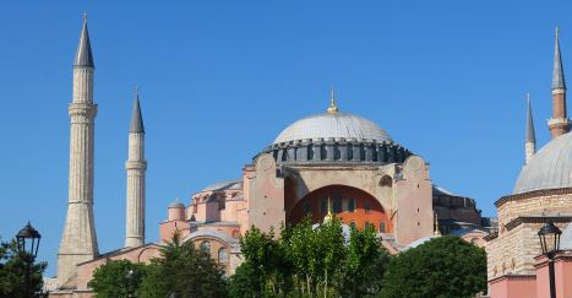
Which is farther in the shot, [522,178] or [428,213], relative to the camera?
[428,213]

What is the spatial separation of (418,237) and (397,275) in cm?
1811

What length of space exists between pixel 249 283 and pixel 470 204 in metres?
30.1

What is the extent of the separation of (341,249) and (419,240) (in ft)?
132

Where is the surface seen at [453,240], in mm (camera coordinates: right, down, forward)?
(7057, 3864, 49923)

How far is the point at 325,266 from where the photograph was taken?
22383 millimetres

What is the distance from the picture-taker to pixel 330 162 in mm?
68949

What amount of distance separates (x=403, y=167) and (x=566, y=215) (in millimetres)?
28947

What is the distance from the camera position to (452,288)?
156 feet

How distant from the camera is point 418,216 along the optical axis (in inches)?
2632

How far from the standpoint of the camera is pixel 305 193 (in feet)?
222

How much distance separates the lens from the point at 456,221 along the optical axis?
2960 inches

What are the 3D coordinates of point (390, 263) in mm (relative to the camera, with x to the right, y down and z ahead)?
(4752, 5201, 54272)

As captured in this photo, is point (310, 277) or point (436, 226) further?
point (436, 226)

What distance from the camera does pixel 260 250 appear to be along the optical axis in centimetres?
2263

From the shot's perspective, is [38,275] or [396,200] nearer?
[38,275]

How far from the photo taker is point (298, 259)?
74.1ft

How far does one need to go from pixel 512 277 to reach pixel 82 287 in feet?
133

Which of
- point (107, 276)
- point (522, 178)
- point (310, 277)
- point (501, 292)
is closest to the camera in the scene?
point (310, 277)

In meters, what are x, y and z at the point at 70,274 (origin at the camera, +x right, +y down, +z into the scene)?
(-12.54, 7.28, 69.84)

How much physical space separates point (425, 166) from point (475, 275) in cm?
2032

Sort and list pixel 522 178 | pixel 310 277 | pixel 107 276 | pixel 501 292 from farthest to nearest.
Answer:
pixel 107 276
pixel 522 178
pixel 501 292
pixel 310 277

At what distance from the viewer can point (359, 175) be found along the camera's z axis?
6900 cm
